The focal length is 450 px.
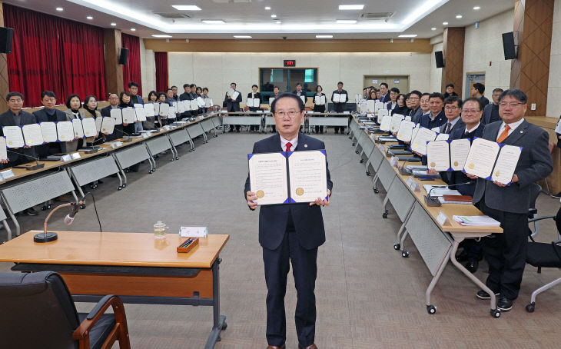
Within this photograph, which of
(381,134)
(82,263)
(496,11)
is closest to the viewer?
(82,263)

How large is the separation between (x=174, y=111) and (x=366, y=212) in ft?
20.0

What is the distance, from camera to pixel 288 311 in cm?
328

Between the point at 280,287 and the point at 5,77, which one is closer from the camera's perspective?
the point at 280,287

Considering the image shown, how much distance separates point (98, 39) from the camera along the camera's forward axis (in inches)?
563

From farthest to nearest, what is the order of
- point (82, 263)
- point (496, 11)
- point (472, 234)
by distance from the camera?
point (496, 11), point (472, 234), point (82, 263)

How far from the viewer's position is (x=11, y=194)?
477cm

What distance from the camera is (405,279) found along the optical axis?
3.83 meters

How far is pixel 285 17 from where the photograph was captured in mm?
13242

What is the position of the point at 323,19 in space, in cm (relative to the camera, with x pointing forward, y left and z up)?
(1377, -134, 478)

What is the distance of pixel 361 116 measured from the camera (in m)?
12.4

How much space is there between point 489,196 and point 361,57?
15862mm

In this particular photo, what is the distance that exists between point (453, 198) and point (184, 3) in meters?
9.17

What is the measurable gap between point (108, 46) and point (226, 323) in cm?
1366

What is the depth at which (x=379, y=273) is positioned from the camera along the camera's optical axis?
13.0 ft

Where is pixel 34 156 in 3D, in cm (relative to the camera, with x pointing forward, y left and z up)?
(579, 320, 23)

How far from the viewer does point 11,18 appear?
10.6 m

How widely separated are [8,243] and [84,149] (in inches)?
161

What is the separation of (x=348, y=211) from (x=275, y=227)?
11.8ft

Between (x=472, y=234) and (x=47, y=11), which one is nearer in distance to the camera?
(x=472, y=234)

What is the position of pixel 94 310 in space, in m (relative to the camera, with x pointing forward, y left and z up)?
(2.04, 0.85, -0.62)

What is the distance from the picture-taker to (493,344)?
2836 millimetres

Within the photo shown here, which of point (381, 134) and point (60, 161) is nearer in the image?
point (60, 161)
